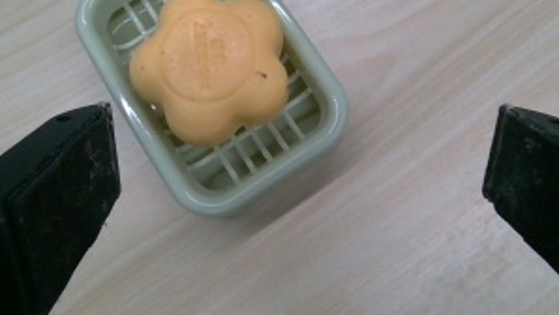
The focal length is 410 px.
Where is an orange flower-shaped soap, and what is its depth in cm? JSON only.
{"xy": [209, 66], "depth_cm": 15.7}
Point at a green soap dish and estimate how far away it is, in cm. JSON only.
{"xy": [317, 145], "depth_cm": 16.9}
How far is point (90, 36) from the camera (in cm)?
18.2
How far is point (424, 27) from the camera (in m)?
0.21
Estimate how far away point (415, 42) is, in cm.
21.1
